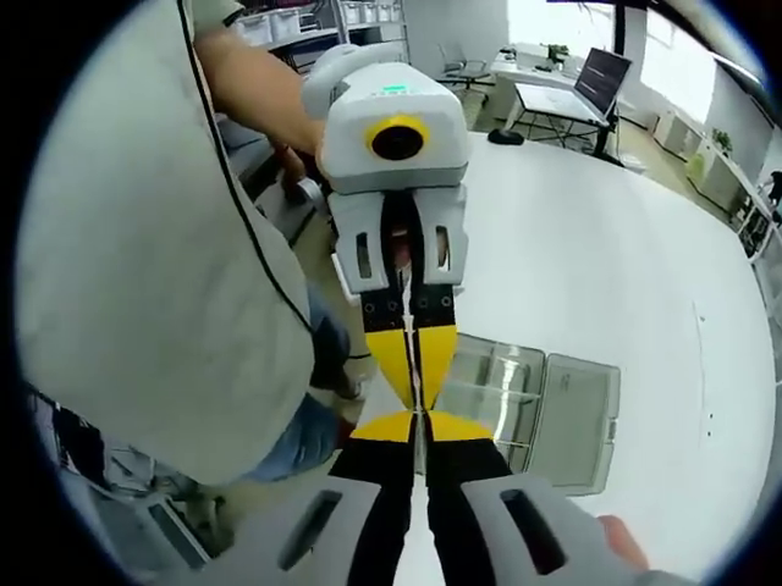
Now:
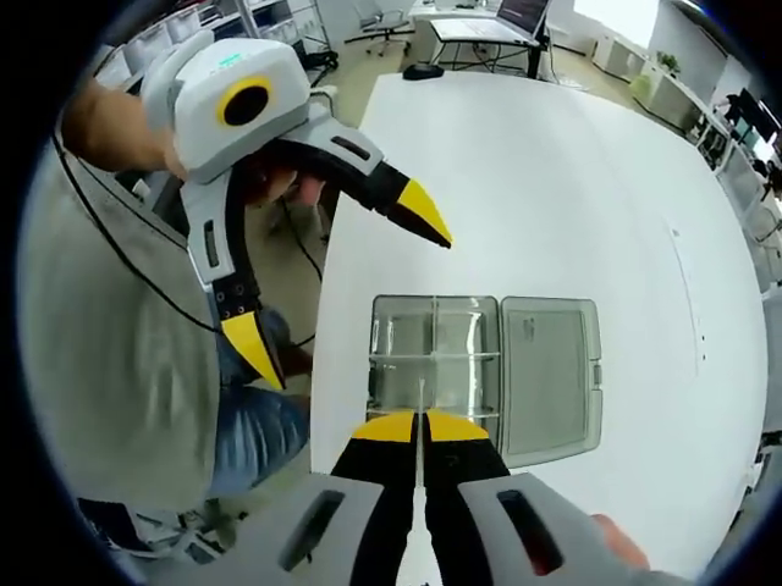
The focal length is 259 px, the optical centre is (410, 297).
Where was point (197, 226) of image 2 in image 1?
[347, 235]
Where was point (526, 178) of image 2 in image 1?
[581, 255]
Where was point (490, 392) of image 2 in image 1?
[523, 429]
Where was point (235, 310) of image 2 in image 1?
moved
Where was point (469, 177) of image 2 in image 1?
[536, 246]
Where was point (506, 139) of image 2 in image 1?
[570, 216]
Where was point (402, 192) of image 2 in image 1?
moved
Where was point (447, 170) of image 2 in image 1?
[518, 236]
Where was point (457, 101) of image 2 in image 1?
[532, 172]
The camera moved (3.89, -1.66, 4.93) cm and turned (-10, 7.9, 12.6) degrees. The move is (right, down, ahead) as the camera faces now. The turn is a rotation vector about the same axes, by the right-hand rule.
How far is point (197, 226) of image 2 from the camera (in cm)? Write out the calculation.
Match in image 1: (347, 235)
Lens distortion: too large to triangulate
Depth by eye ≈ 10.0 cm
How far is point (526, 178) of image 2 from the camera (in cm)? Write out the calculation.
Match in image 1: (581, 255)
Lens distortion: too large to triangulate
Depth by eye ≈ 32.6 cm
